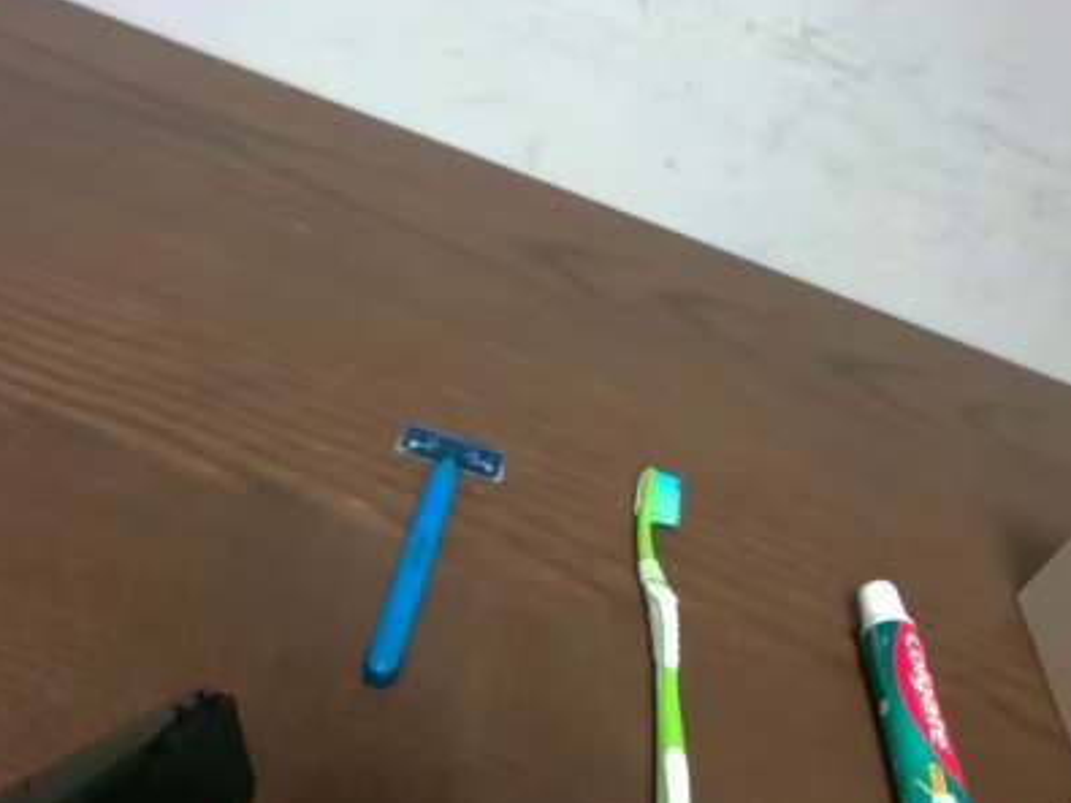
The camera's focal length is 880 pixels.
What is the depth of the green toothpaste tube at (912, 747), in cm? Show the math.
Actual size ≈ 2.3 cm
Edges: (887, 753), (951, 739)
Size in the image = sqrt((951 - 887)^2 + (753 - 739)^2) = 66 px
Depth = focal length * actual size / size in the image = 880 * 2.3 / 66 = 30.7 cm
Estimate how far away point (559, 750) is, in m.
0.275
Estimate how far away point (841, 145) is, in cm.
57.1
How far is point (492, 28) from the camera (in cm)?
54.3
